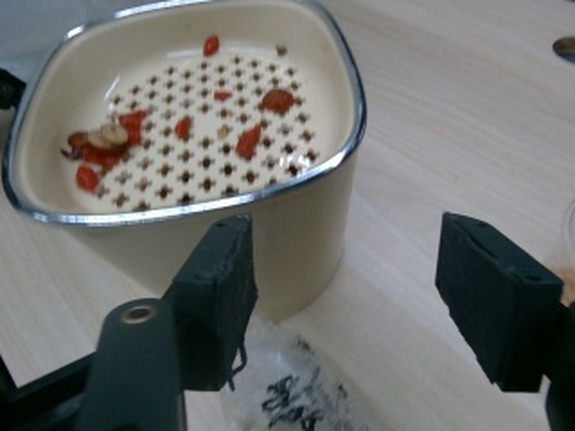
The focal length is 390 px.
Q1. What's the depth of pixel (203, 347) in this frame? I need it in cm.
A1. roughly 7.2cm

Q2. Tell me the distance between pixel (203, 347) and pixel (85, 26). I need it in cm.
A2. roughly 19.9cm

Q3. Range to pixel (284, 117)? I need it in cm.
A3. roughly 18.8cm

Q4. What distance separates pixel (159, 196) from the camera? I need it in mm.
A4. roughly 168mm

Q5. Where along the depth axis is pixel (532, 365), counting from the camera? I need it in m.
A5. roughly 0.070m

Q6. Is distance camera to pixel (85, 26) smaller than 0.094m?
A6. no

